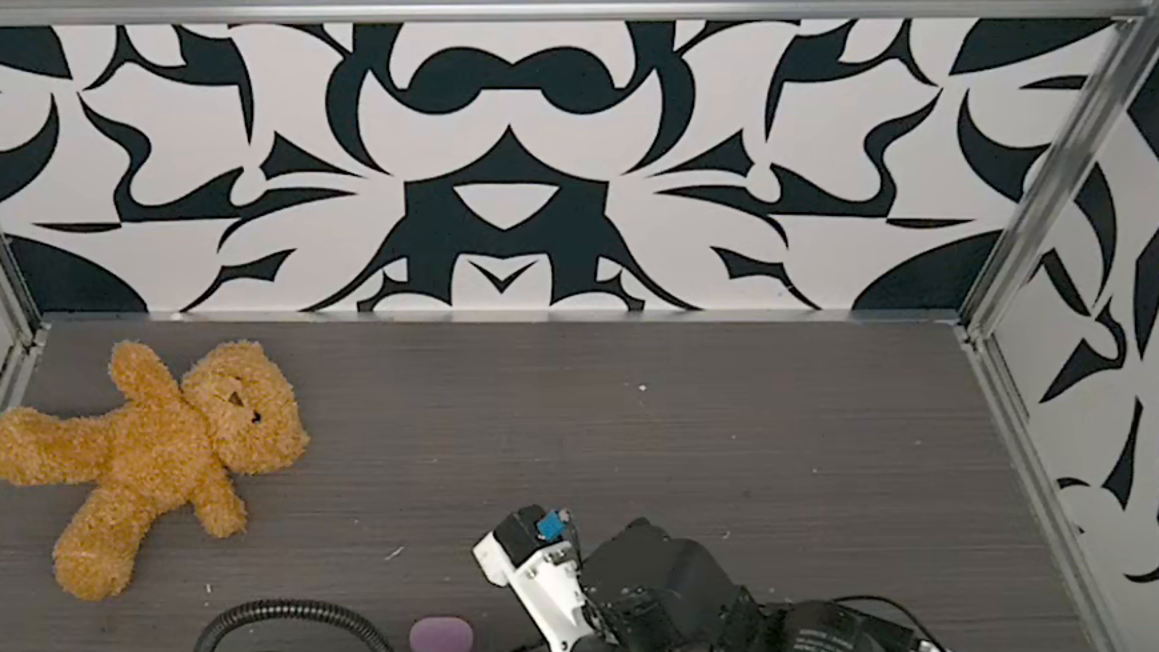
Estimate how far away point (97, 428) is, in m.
1.001
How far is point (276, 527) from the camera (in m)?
1.059
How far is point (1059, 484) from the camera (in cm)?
114.6
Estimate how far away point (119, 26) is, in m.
0.989
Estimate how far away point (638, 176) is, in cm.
114.3
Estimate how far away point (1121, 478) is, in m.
1.038
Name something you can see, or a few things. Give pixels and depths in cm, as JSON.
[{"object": "aluminium frame corner post", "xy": [1157, 24], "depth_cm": 96.0}]
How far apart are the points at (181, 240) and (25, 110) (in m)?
0.219
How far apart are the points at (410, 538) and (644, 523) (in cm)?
51.6
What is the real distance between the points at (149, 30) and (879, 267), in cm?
87.1
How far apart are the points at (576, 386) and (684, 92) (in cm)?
35.4
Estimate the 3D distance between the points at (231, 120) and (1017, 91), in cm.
82.3
